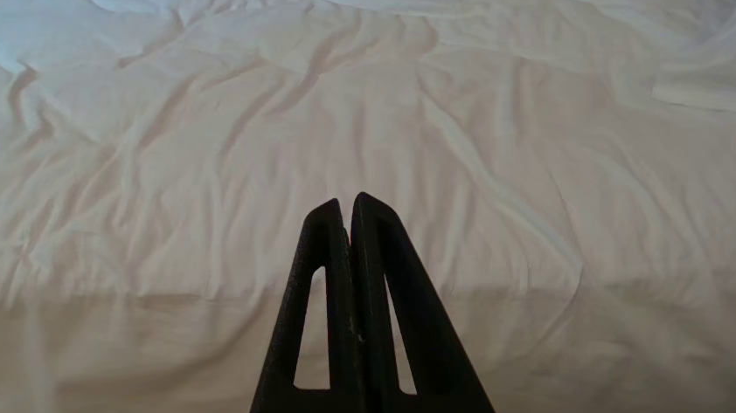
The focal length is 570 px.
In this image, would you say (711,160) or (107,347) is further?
(711,160)

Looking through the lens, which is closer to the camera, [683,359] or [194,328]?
[194,328]

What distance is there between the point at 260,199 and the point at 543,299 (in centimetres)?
22.4

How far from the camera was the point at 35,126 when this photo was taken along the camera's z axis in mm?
495

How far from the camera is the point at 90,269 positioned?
1.318 ft

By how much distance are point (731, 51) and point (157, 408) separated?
23.36 inches

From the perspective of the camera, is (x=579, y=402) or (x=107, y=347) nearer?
(x=107, y=347)

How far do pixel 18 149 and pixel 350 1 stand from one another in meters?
0.451

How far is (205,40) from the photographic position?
0.647 meters

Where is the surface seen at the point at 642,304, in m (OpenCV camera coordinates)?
(0.197, 0.072, 0.432)

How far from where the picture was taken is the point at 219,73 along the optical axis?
0.582 m

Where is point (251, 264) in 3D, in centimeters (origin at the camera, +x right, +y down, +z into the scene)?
(-8.8, 4.3, 41.1)

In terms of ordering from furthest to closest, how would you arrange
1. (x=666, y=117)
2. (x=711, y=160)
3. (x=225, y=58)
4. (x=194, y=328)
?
(x=225, y=58) > (x=666, y=117) > (x=711, y=160) > (x=194, y=328)

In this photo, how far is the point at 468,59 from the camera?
0.625 meters

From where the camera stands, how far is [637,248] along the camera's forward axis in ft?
1.433

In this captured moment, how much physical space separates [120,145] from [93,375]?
200 mm

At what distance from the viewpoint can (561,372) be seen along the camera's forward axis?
451mm

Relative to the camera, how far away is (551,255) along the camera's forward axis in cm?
43.2

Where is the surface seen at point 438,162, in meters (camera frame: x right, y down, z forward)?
(0.056, -0.036, 0.481)

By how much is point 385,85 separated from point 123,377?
0.365 metres

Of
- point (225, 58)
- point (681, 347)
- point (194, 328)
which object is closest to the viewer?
point (194, 328)

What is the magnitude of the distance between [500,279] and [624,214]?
11.2 centimetres

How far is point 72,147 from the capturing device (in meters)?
0.475
